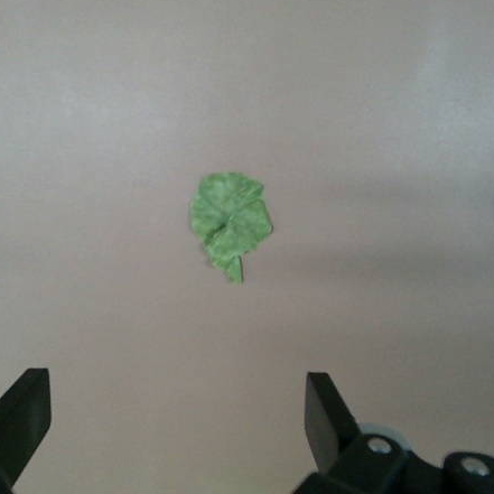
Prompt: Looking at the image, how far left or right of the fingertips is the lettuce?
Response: Right by 1.6 in.

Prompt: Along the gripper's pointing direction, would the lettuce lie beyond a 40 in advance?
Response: No.

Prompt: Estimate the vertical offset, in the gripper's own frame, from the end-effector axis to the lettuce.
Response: Up by 1.5 in.

